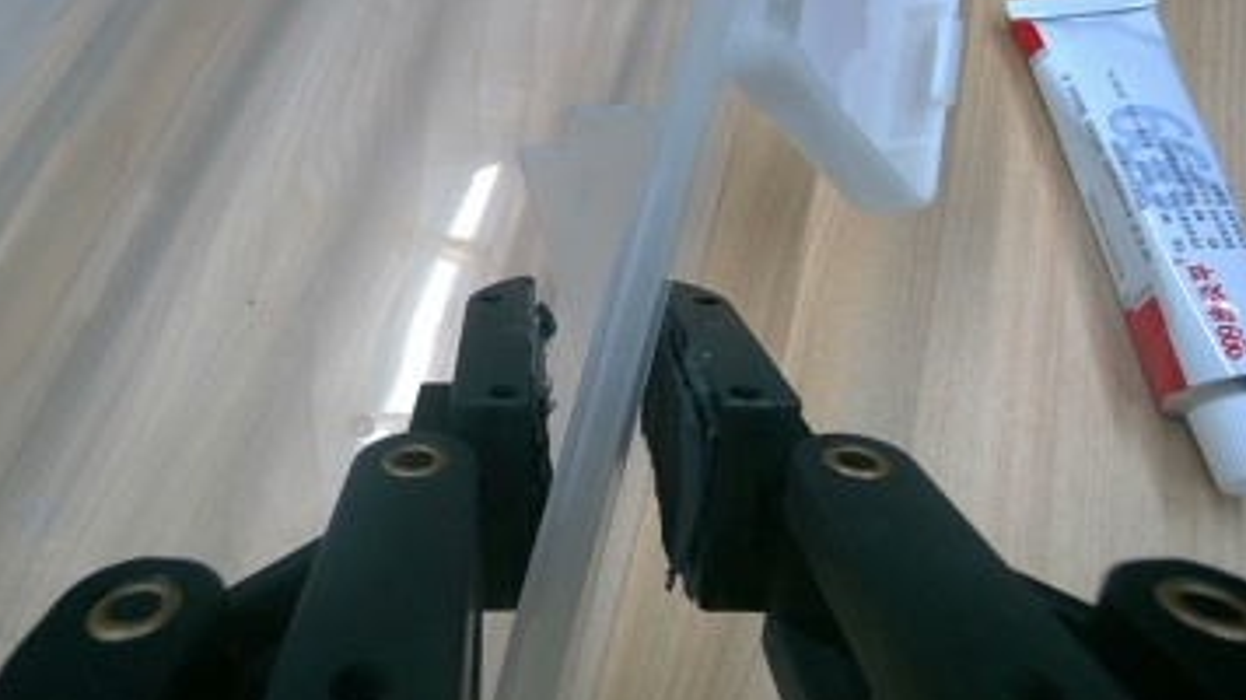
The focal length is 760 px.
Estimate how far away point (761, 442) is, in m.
0.08
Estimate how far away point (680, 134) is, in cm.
9.6
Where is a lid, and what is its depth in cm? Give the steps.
Pixel: (1237, 418)
Opposite edges: (1233, 393), (1233, 495)
Span in pixels = 495 - 393 = 102 px
True span ~ 1.9 cm
Depth = focal length * true span / span in pixels = 760 * 1.9 / 102 = 14.2 cm
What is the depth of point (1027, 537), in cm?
15.4
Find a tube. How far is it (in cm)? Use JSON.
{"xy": [1184, 264], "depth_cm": 15.2}
